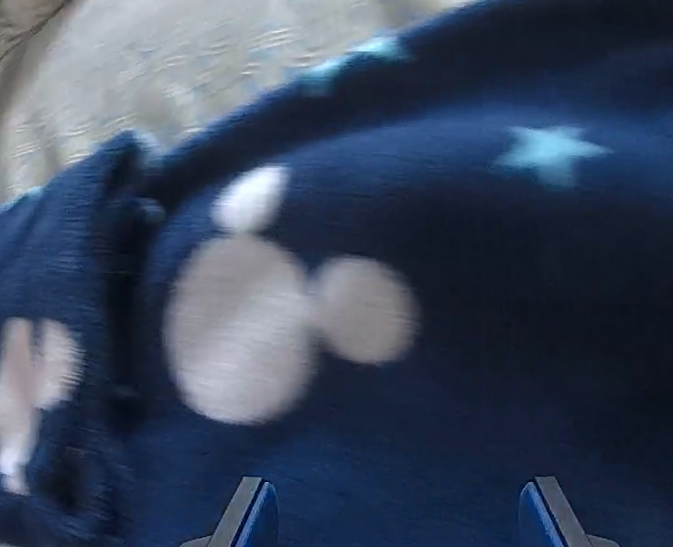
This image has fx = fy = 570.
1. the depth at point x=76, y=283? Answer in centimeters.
18.7 cm
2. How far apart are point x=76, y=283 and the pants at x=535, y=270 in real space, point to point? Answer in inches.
5.9 in
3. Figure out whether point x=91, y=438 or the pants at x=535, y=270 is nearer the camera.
the pants at x=535, y=270
